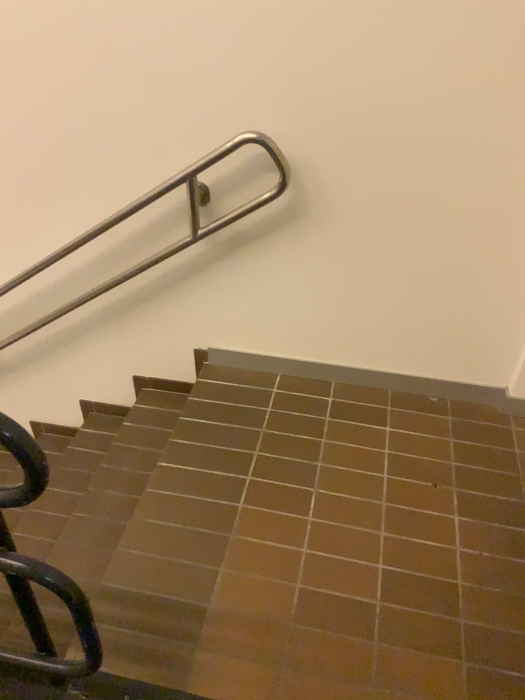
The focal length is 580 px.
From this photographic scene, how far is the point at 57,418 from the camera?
2.65 metres

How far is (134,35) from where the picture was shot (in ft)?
5.24

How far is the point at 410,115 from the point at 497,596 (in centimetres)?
129

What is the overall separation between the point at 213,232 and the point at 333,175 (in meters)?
0.43

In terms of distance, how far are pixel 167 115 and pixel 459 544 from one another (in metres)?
1.49

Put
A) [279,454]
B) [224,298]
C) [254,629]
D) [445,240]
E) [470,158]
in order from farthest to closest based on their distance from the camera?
[224,298]
[279,454]
[445,240]
[470,158]
[254,629]

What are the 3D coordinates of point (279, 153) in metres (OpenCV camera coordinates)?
(0.05, -0.56, 1.70)

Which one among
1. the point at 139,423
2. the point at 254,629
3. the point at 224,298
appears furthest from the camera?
the point at 139,423

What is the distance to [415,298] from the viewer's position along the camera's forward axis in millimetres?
1894

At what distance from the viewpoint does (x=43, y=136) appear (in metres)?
1.84

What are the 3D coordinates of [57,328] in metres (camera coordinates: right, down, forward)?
(-0.82, -0.06, 2.32)

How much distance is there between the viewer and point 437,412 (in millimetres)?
2037

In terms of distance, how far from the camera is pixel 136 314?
2.20 m

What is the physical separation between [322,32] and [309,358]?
107cm

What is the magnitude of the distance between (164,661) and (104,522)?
2.04ft

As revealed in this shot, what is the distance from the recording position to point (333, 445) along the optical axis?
190cm

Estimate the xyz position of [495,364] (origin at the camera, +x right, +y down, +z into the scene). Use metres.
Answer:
(0.80, 0.07, 1.99)

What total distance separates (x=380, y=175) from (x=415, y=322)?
532 mm

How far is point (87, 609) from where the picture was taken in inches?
42.1

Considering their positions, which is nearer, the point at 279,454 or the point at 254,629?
the point at 254,629

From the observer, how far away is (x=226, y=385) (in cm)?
215

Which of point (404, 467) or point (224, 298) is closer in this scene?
point (404, 467)

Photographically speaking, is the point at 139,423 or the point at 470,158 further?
the point at 139,423
